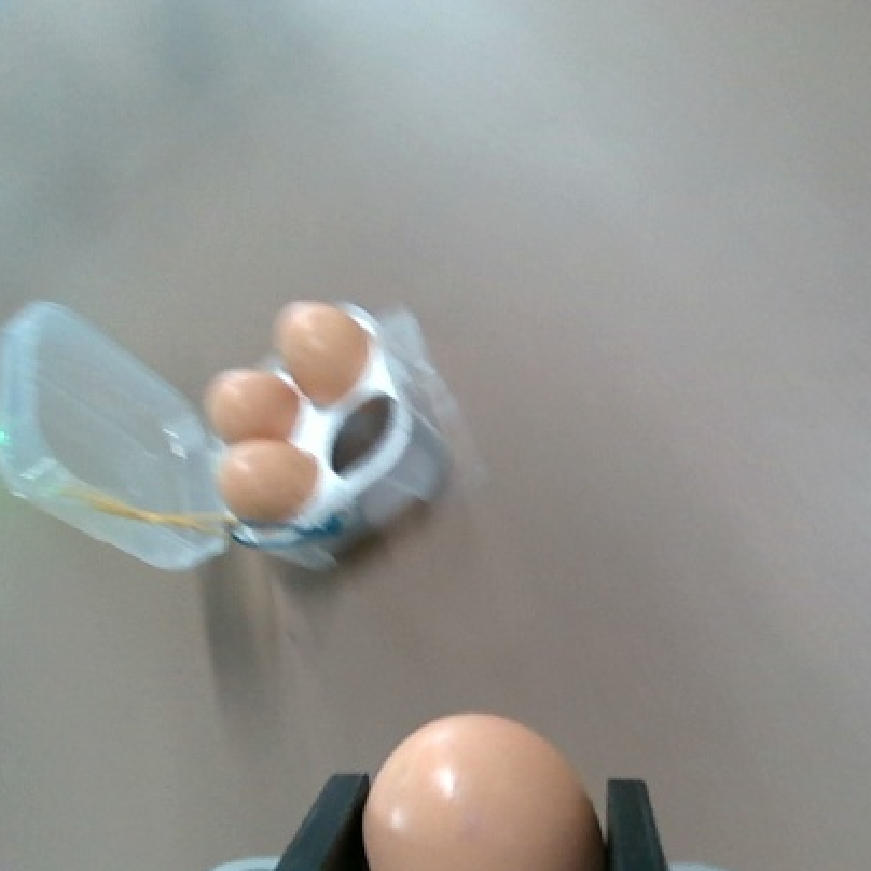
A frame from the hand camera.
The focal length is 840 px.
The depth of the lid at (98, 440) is 33.6 centimeters.
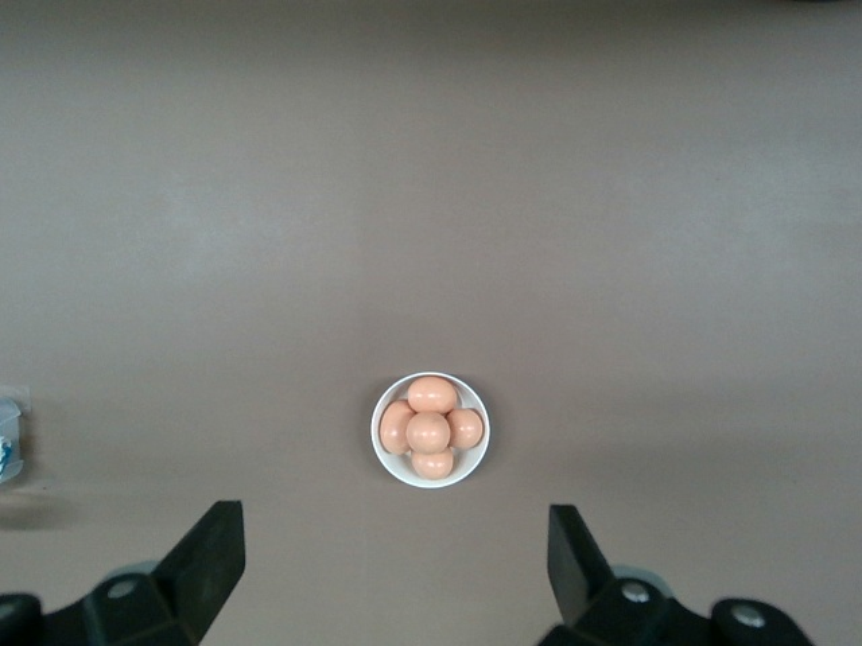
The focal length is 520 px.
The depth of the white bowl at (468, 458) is 53.7 centimeters.
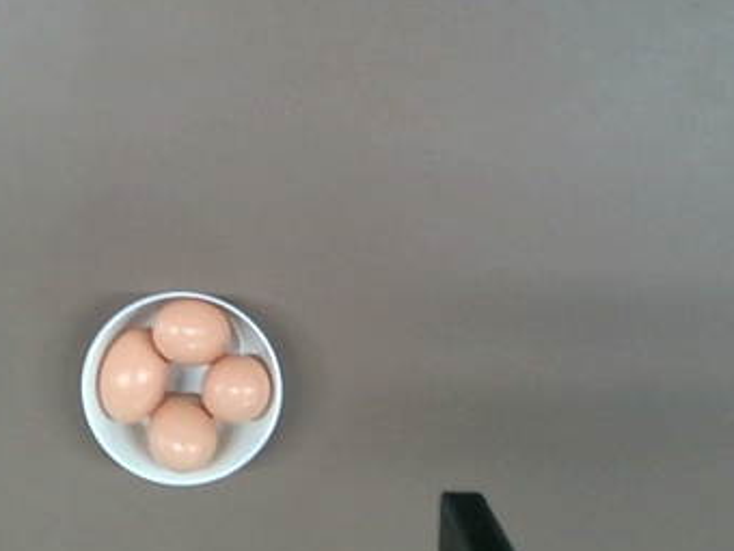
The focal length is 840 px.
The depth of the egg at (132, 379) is 50.0 centimeters.
